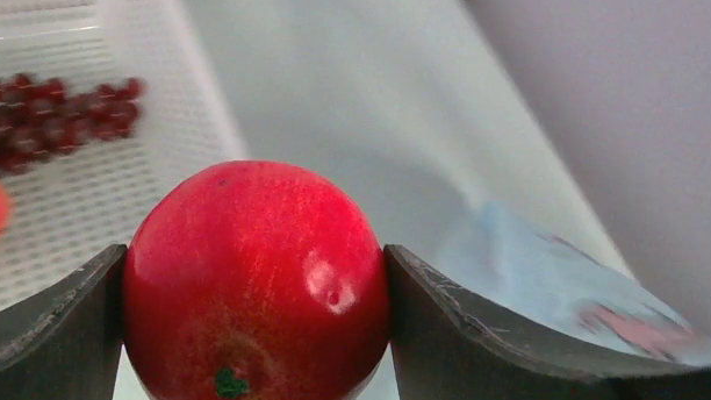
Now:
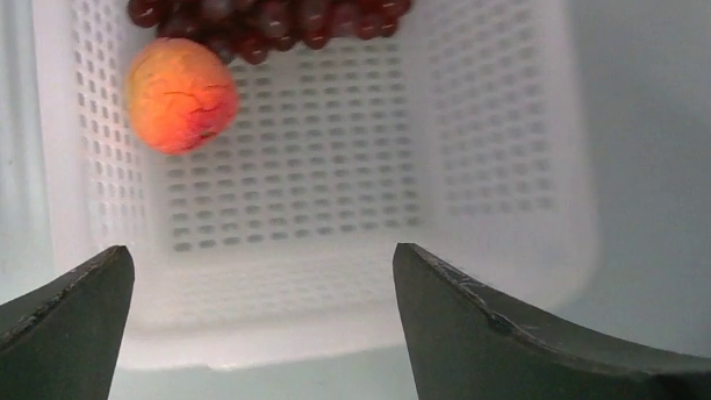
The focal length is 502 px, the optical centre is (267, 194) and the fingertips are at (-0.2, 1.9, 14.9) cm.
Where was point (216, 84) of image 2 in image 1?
out of view
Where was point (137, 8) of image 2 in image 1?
out of view
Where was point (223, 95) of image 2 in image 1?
out of view
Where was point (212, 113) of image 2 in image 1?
out of view
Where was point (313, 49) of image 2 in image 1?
[68, 156]
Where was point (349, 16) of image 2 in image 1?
[84, 127]
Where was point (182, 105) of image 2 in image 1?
out of view
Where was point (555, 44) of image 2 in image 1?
[221, 117]
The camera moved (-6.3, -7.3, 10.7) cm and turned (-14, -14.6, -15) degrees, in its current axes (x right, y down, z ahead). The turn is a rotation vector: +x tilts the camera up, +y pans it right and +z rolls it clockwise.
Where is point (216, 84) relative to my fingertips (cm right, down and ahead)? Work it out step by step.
In image 1: out of view, so can't triangulate
Estimated depth ≈ 27.6 cm
Right of the camera = (x - centre x) · depth / focal length = (216 - 267) · 27.6 / 502 = -2.8 cm
Down from the camera = (y - centre y) · depth / focal length = (84 - 194) · 27.6 / 502 = -6.0 cm
From the fingertips = (right, down, depth) - fingertips = (-2.8, -6.0, 27.6) - (-0.2, 1.9, 14.9) = (-2.6, -7.9, 12.7) cm
Between the fingers? no
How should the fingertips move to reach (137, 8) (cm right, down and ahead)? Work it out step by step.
In image 1: out of view, so can't triangulate
Estimated depth ≈ 29.5 cm
Right of the camera = (x - centre x) · depth / focal length = (137 - 267) · 29.5 / 502 = -7.6 cm
Down from the camera = (y - centre y) · depth / focal length = (8 - 194) · 29.5 / 502 = -10.9 cm
From the fingertips = (right, down, depth) - fingertips = (-7.6, -10.9, 29.5) - (-0.2, 1.9, 14.9) = (-7.4, -12.8, 14.6) cm
Between the fingers? no
